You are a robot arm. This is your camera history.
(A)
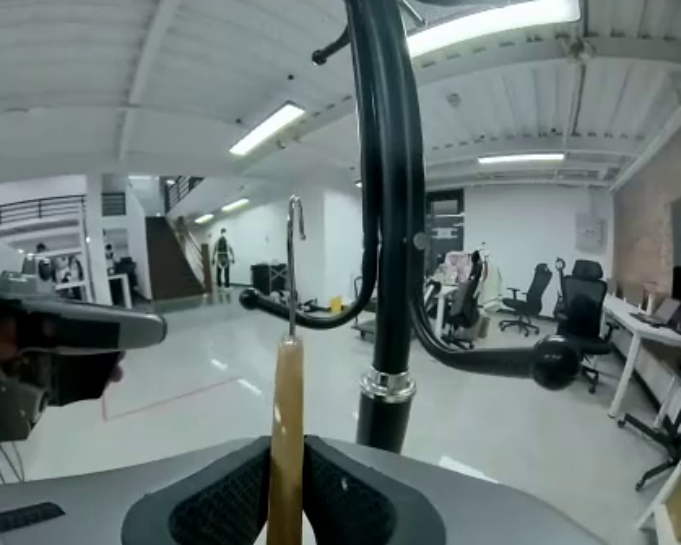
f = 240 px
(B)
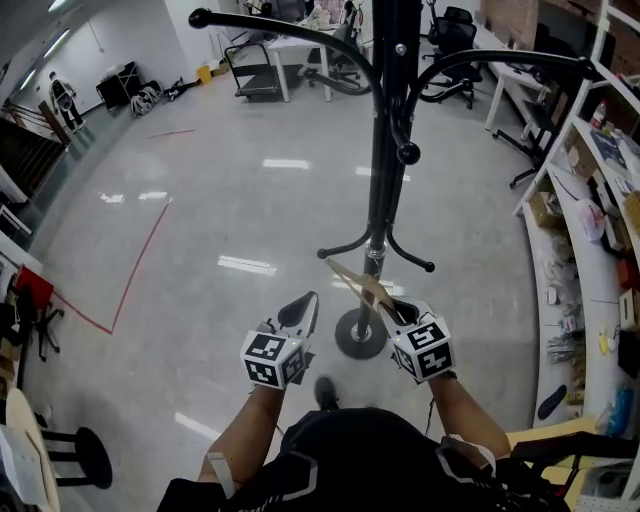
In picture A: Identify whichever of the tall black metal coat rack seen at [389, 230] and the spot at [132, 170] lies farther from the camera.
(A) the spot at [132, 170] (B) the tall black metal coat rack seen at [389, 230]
(A) the spot at [132, 170]

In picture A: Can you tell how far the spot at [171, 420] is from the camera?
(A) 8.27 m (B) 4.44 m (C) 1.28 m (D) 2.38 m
(C) 1.28 m

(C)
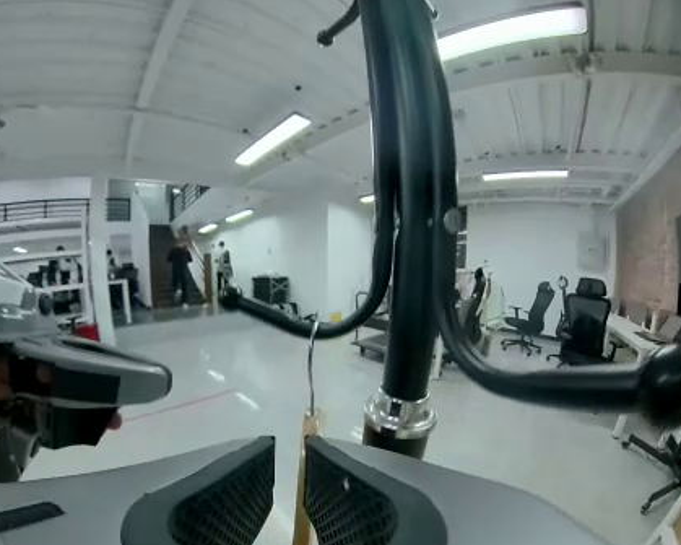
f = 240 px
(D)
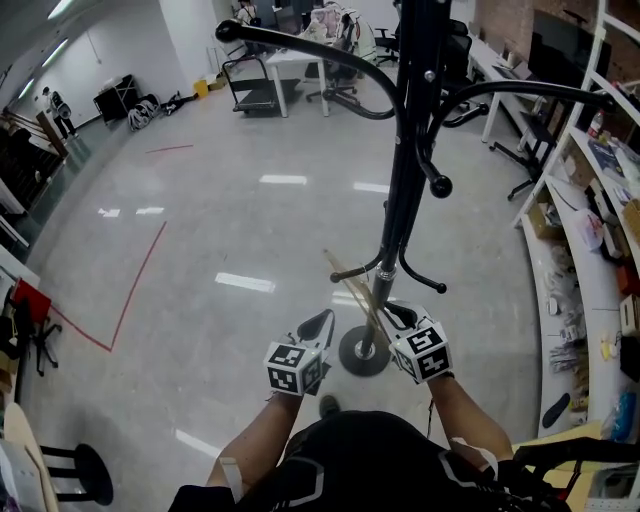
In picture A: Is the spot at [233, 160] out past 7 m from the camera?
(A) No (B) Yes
(A) No

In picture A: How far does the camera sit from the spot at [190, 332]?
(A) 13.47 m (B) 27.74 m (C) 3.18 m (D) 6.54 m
(C) 3.18 m

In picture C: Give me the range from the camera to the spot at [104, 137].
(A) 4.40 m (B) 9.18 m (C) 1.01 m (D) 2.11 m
(D) 2.11 m

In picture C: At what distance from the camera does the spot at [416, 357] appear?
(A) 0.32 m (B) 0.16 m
(B) 0.16 m

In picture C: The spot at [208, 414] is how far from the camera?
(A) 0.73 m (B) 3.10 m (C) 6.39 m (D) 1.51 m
(D) 1.51 m

